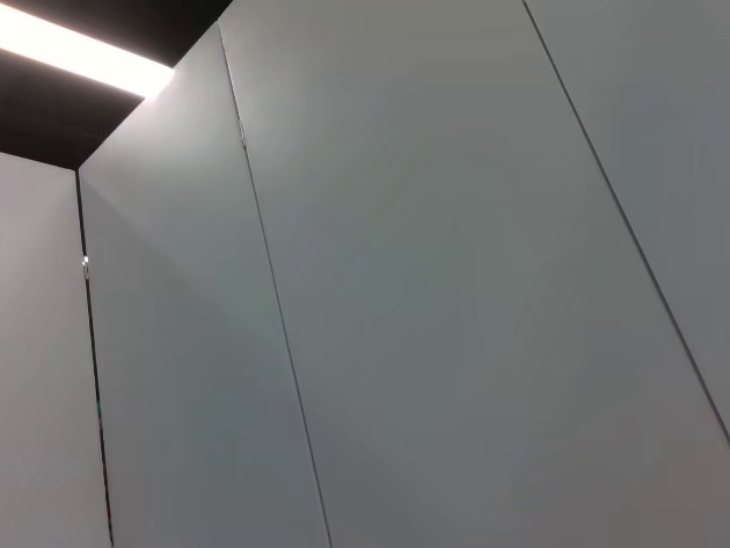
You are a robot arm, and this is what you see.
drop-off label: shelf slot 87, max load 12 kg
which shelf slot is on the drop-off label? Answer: Slot 87.
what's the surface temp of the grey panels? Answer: Can't tell from a photo.
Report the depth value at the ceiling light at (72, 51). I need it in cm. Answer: roughly 220.6 cm
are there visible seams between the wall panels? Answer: Yes, thin dark seams.
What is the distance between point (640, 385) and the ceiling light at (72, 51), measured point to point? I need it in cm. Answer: roughly 215.8 cm
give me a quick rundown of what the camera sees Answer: The view is tilted up at plain grey wall panels separated by thin, dark lines. A bright white strip light sits against a dark ceiling at the upper left. No loose objects stand out.
